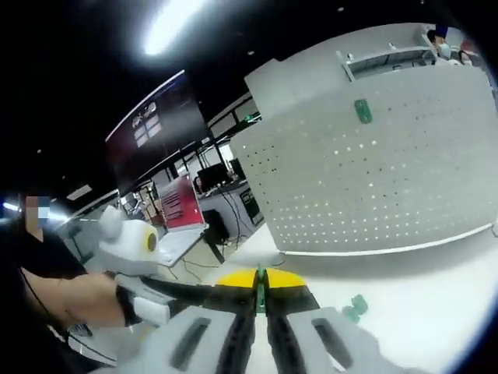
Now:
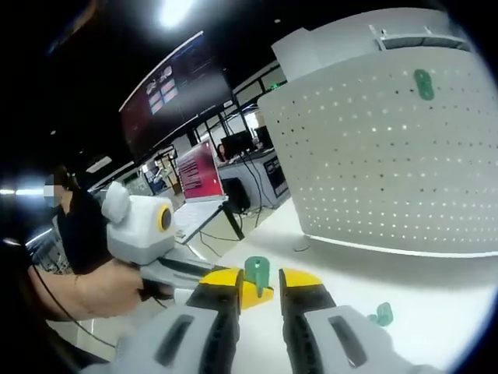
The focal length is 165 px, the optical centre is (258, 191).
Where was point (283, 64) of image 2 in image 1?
[255, 95]
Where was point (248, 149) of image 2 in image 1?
[224, 182]
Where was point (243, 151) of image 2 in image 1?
[220, 183]
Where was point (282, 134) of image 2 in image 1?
[252, 166]
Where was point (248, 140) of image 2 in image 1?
[224, 172]
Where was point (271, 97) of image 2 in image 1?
[243, 135]
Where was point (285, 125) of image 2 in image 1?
[254, 159]
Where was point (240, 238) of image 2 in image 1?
[221, 262]
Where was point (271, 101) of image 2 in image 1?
[242, 139]
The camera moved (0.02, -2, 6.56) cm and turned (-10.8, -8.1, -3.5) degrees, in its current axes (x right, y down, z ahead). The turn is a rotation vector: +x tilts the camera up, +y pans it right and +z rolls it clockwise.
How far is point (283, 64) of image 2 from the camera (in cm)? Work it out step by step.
Same point in image 1: (255, 95)
Lens distortion: too large to triangulate
Depth by eye: about 220.4 cm
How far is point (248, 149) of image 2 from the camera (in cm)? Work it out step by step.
Same point in image 1: (224, 182)
Lens distortion: small
With the camera's turn undone = (224, 182) rotated by (10.8, 8.1, 3.5) degrees = (249, 149)
Disparity in x = 249 - 248 = 1 px, too small to triangulate
Depth by eye: about 305.6 cm
